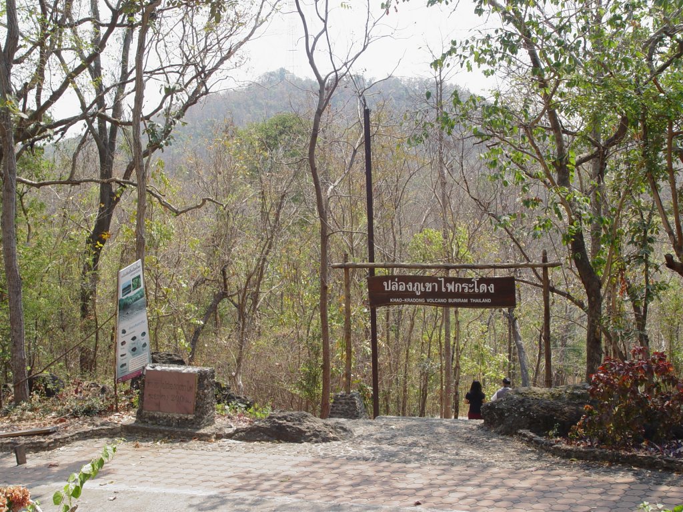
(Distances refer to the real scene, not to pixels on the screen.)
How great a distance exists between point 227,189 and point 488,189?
945 centimetres

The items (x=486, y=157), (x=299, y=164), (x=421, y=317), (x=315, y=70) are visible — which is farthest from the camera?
(x=421, y=317)

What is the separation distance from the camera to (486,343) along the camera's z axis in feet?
86.5

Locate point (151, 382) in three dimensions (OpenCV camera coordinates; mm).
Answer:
(-2464, 1641, 8148)

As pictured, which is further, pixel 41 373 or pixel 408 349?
pixel 408 349

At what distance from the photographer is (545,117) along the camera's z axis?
1273 centimetres

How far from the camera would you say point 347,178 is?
21953mm

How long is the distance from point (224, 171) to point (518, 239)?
410 inches

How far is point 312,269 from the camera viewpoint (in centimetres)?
2319

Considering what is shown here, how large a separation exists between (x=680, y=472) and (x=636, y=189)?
5307 millimetres

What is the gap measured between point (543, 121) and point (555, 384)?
1838 cm

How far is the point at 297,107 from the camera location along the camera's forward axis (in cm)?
2039

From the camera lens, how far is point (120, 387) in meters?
9.97

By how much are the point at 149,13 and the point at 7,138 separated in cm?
306

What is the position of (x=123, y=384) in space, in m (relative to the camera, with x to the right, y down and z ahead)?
(-3.52, 2.07, 10.11)

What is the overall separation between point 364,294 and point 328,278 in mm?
1435

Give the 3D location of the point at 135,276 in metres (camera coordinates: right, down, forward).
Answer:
(-2.88, 0.28, 8.76)

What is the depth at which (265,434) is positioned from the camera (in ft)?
25.3

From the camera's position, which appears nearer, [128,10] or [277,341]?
[128,10]

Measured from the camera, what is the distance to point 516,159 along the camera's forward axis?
10000 mm

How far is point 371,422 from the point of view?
359 inches

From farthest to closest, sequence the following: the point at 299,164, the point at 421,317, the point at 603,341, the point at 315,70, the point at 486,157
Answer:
1. the point at 421,317
2. the point at 299,164
3. the point at 603,341
4. the point at 315,70
5. the point at 486,157

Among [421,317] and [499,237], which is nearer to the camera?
[499,237]
